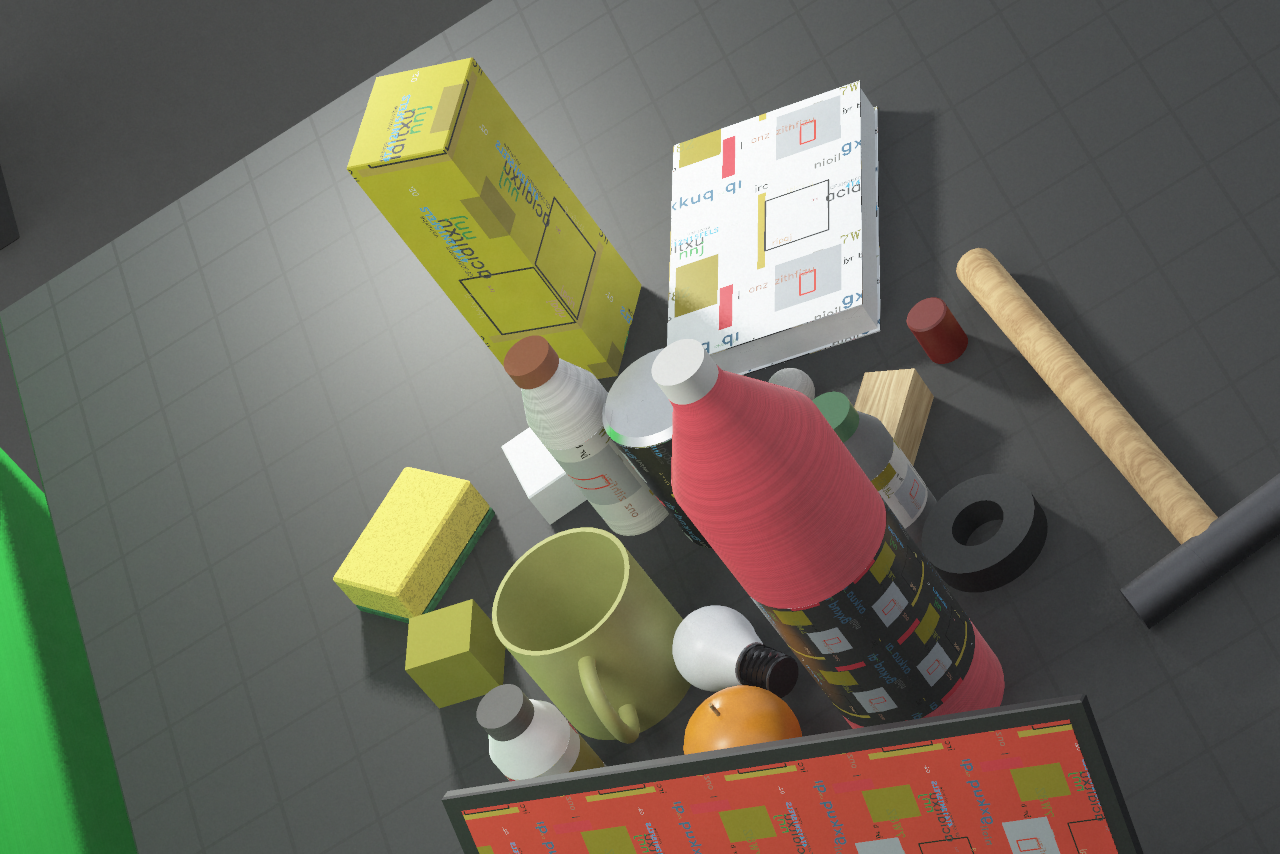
**Depth to the block at <454, 653>, please. (Unit: m) Digits only.**
2.41

**Depth of the mug at <579, 658> from the viewer, in m? Digits only.**
2.31

**Tell me the distance from the viewpoint to the bottle at <819, 547>. (Unit: m) Digits only.**
2.11

